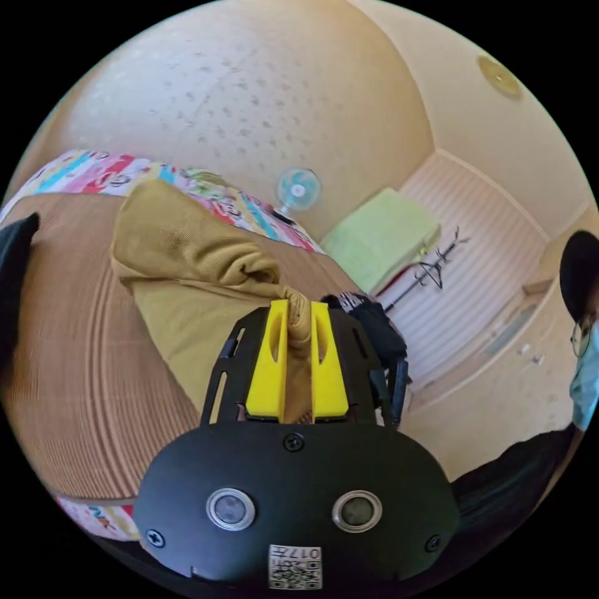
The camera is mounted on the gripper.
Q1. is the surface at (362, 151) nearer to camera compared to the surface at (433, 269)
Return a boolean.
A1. True

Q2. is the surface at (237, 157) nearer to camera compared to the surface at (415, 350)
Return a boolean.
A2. True

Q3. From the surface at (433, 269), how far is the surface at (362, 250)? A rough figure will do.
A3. 1.1 m

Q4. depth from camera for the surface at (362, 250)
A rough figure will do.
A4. 2.3 m

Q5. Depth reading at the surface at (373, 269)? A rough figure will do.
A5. 2.2 m

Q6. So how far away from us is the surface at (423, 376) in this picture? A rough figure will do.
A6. 2.2 m

